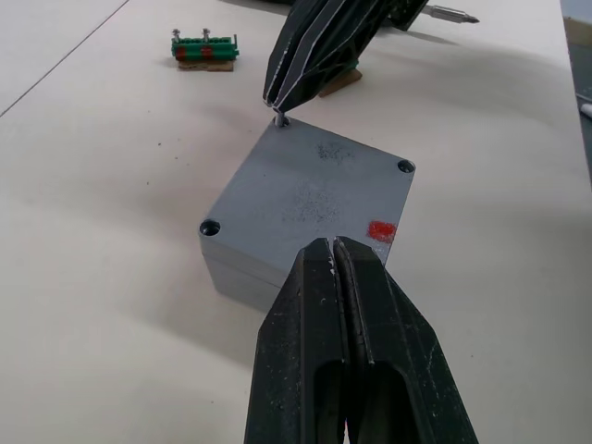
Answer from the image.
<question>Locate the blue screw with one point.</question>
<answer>I can't see the blue screw here.</answer>
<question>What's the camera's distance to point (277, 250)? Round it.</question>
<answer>Roughly 0.14m from the viewpoint.</answer>
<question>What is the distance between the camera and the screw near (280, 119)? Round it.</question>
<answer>The depth is 0.17m.</answer>
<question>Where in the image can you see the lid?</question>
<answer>(314, 190)</answer>
